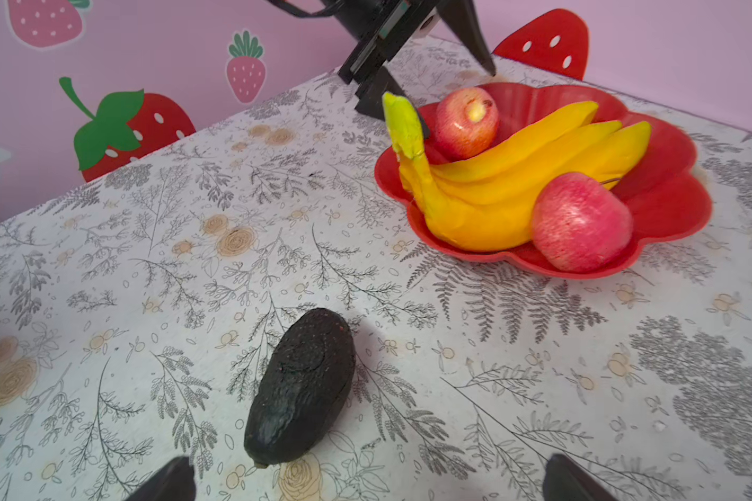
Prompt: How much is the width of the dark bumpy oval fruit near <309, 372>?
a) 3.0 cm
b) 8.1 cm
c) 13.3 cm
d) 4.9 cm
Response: d) 4.9 cm

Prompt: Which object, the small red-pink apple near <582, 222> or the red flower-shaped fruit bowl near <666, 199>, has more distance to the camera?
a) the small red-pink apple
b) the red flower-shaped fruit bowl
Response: b) the red flower-shaped fruit bowl

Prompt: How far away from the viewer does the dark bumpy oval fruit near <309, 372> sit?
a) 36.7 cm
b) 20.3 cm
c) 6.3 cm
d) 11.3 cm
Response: b) 20.3 cm

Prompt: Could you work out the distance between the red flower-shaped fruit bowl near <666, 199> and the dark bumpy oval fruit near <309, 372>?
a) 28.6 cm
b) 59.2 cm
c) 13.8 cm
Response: a) 28.6 cm

